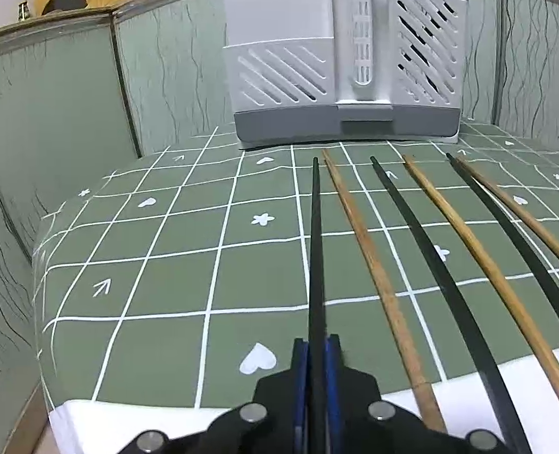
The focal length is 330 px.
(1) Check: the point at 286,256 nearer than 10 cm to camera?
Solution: no
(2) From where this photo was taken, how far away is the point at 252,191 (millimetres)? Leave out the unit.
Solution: 246
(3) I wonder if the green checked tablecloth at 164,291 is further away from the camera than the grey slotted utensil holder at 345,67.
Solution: no
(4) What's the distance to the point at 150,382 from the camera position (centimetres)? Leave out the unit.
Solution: 11.7
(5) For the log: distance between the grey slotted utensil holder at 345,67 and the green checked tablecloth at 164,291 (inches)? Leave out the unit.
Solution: 10.1
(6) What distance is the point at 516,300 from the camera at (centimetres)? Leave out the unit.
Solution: 12.3
